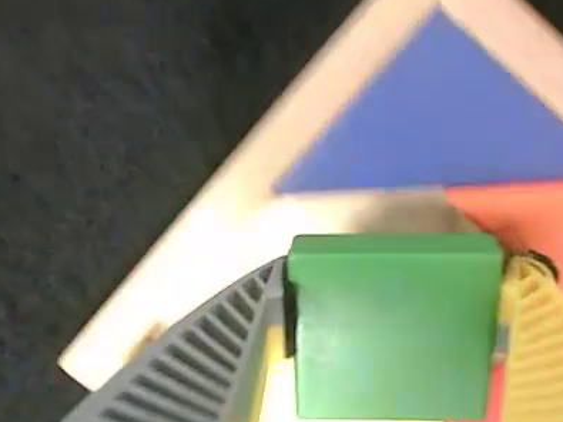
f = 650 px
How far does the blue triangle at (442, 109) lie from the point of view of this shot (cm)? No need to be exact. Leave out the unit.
12

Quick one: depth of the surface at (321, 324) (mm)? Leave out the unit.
117

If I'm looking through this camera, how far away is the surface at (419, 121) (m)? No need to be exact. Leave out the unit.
0.12

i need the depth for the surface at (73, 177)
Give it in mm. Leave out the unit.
133

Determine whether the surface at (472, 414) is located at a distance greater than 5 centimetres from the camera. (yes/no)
yes

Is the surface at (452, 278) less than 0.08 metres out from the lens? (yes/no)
no

